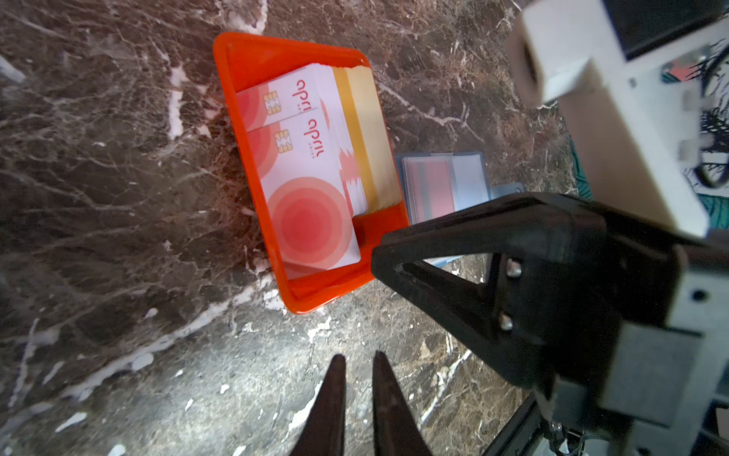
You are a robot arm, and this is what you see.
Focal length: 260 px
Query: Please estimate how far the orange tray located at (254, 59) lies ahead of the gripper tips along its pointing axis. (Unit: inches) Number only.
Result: 4
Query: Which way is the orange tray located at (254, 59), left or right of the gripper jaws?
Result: left
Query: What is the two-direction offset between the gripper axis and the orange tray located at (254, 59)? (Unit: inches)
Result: left: 2 and up: 4
